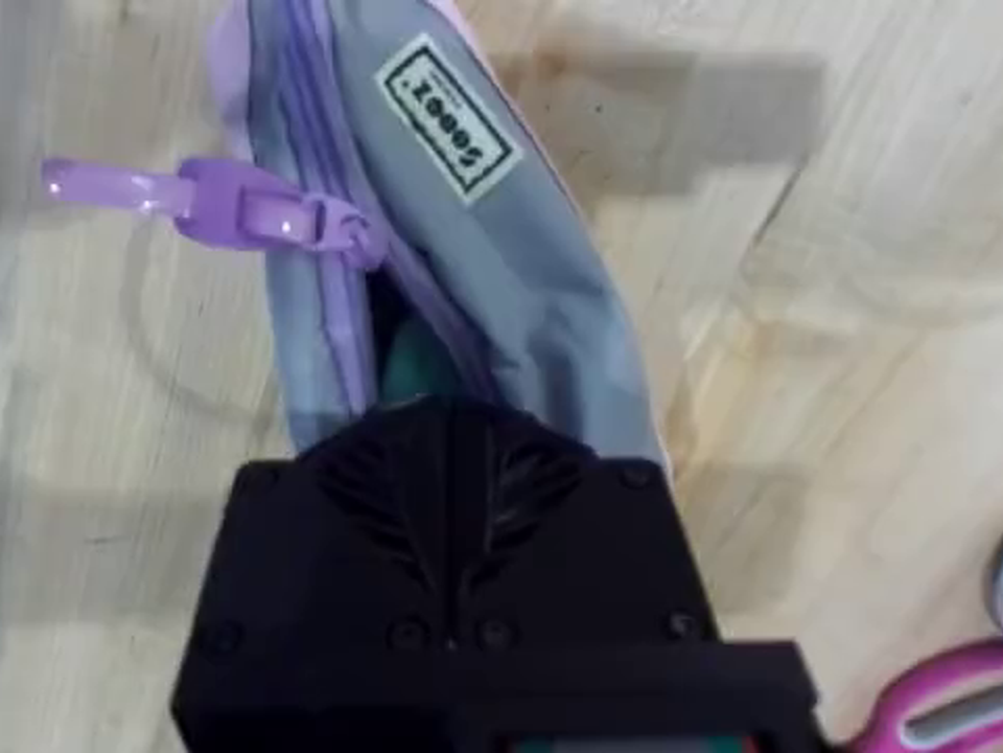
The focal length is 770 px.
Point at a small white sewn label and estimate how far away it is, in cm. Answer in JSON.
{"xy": [471, 149], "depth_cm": 20.5}
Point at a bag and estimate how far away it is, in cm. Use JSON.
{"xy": [393, 191], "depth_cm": 20.4}
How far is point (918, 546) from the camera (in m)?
0.289
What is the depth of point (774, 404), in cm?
27.1
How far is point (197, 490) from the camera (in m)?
0.302
